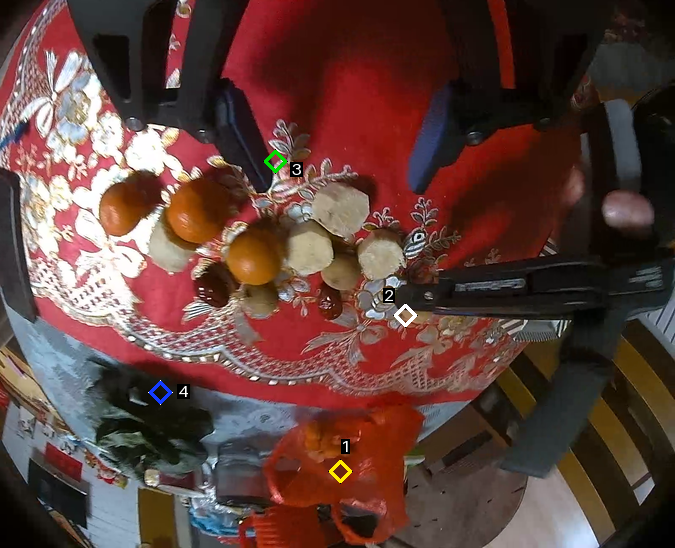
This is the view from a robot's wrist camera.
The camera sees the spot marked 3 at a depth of 0.140 meters.
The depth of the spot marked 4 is 0.197 meters.
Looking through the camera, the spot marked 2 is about 0.227 meters away.
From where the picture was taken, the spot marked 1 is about 0.320 meters away.
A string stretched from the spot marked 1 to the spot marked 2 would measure 0.321 meters.
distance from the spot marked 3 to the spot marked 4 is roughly 0.260 meters
